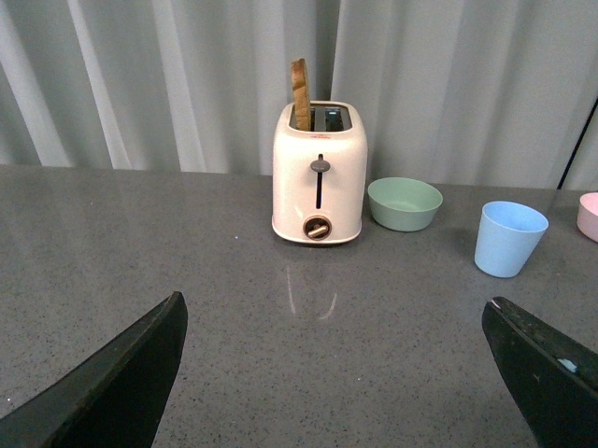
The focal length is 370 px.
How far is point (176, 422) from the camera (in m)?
0.32
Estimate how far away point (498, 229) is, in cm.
46.5
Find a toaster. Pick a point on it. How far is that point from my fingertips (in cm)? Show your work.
Where the fingertips would meet: pixel (331, 307), depth ≈ 10.2 cm
Toaster: pixel (319, 163), depth ≈ 45.9 cm
Ahead = object depth − fingertip depth = 45.9 − 10.2 = 35.7 cm
Right of the fingertips ≈ 1.6 cm
Down from the fingertips ≈ -10.2 cm
Straight-line distance = √(ahead² + right² + down²) = √(35.7² + 1.6² + (-10.2)²) = 37.2 cm
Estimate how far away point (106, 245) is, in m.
0.56
